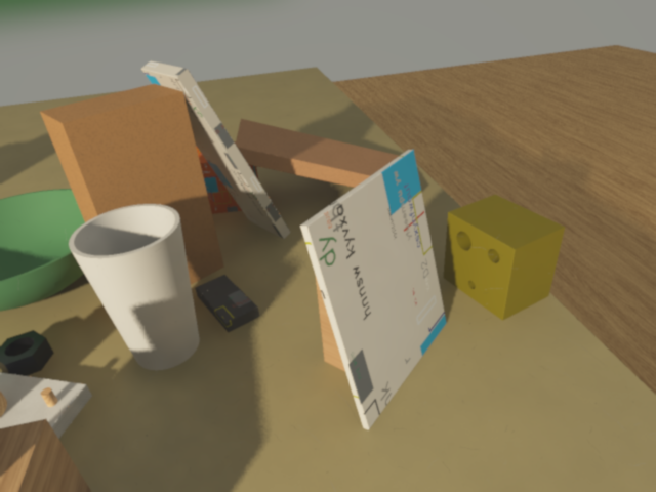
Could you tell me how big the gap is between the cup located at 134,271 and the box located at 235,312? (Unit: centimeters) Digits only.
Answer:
1.8
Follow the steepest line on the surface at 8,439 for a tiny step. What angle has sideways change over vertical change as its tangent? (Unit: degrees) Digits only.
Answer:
90
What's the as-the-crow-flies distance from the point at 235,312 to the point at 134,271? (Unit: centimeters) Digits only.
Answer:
10.8
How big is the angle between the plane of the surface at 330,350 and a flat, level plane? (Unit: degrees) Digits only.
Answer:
90
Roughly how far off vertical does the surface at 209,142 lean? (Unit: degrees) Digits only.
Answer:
23
